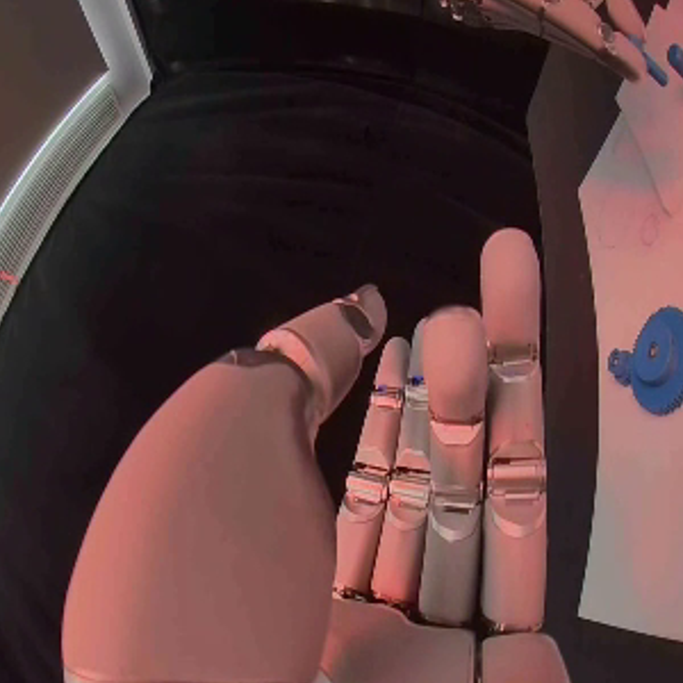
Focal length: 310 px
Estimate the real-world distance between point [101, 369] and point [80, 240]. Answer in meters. Roughly 0.494 m in a straight line.
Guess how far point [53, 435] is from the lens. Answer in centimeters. Estimated at 59.1 cm.
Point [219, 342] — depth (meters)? It's 0.668 m away.
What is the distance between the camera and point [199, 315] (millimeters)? Point [199, 315] sits about 698 mm away.
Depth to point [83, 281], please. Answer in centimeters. 77.5 cm or so.
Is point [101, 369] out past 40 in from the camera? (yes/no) No
